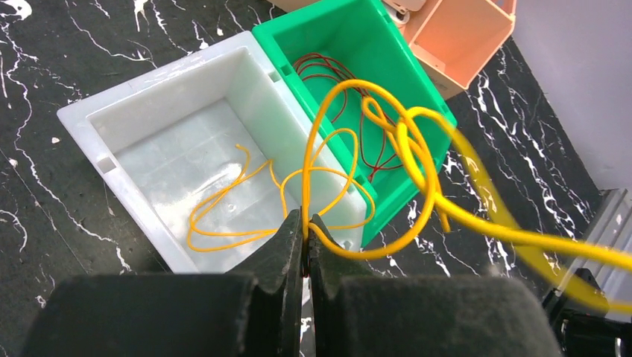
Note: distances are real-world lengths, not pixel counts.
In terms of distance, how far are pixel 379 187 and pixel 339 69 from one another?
125 mm

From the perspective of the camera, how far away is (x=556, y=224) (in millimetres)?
440

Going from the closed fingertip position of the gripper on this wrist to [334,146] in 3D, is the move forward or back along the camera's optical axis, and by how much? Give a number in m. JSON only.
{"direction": "forward", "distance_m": 0.068}

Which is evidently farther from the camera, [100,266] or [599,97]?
[599,97]

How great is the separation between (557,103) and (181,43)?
0.539 metres

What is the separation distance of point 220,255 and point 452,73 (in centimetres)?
32.8

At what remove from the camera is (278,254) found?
95mm

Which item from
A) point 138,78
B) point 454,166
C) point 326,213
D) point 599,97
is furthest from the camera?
point 599,97

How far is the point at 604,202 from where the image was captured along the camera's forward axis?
507 millimetres

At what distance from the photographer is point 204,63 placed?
0.193 m

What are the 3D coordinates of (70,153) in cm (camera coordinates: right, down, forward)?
(-16.7, -2.0, 22.2)

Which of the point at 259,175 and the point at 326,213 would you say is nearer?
the point at 326,213

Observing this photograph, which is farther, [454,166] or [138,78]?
[454,166]

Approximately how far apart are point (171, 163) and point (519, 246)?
409 millimetres

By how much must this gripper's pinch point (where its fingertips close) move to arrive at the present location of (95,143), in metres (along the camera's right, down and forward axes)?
(-0.106, -0.037, 0.011)

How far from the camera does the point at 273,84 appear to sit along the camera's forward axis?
20.9 cm

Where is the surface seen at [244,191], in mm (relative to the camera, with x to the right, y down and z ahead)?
(-54, 8, 266)

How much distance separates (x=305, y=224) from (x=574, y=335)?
435mm

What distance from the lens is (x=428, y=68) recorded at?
0.329 metres

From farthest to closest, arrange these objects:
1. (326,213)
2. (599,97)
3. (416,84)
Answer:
(599,97)
(416,84)
(326,213)

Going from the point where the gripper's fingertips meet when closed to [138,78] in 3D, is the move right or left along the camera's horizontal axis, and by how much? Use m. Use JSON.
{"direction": "left", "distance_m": 0.092}

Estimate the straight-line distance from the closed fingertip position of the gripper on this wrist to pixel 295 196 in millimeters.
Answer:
129

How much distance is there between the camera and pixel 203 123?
0.857ft

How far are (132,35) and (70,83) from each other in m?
0.060

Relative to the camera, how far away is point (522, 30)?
0.491 m

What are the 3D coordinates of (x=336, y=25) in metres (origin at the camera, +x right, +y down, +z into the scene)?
(0.023, -0.138, 0.283)

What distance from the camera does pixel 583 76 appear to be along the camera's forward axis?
47.0cm
